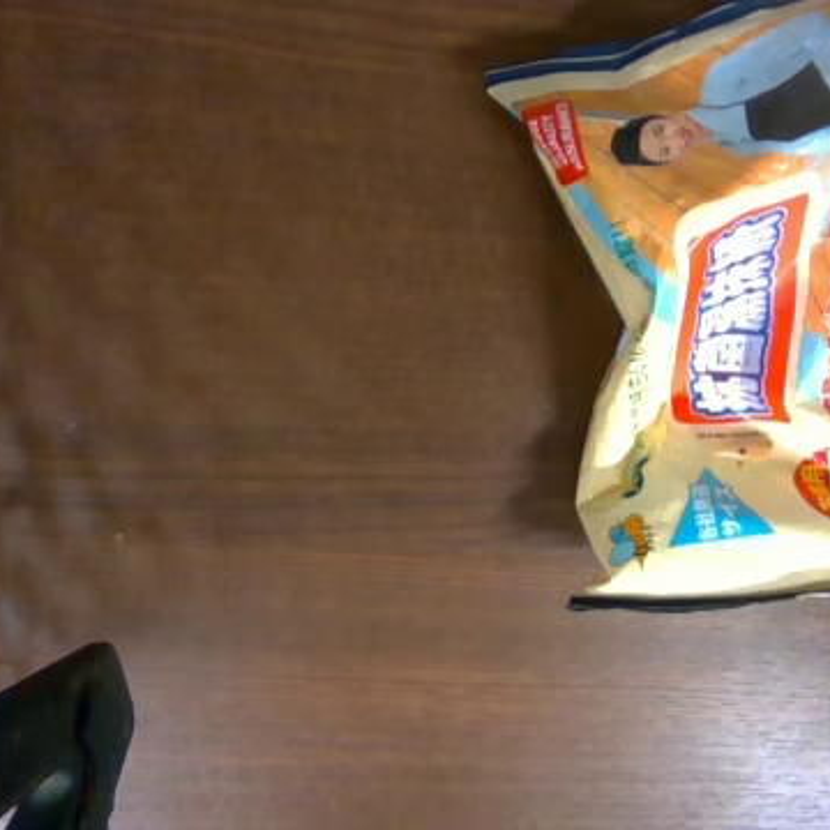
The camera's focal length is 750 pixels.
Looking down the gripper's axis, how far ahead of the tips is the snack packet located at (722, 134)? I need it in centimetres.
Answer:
approximately 17 cm
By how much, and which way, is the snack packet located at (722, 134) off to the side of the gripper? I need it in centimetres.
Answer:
7 cm right
